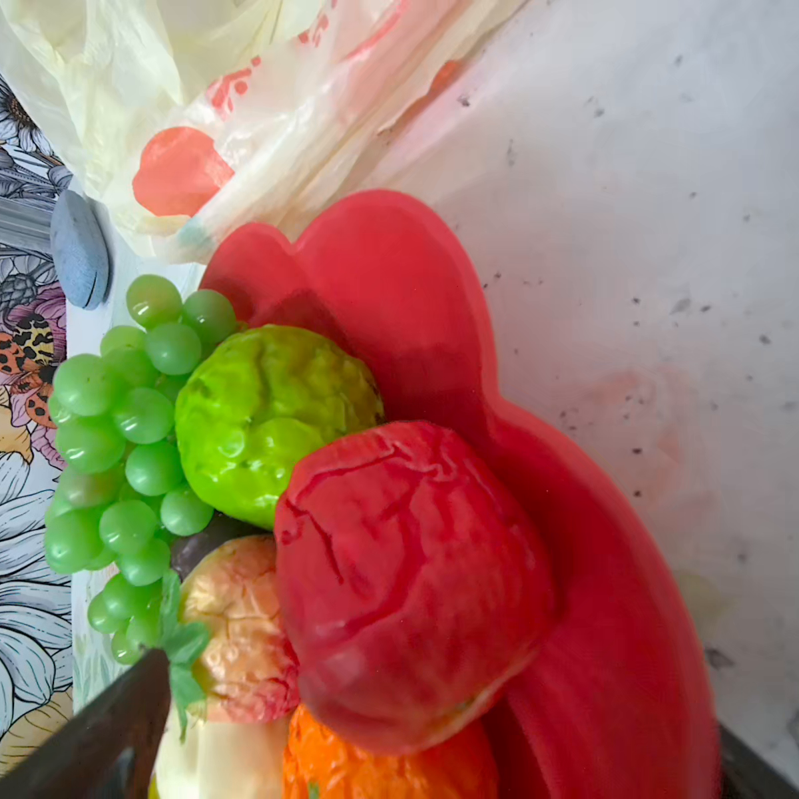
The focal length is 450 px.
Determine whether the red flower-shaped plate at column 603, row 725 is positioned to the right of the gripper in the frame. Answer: yes
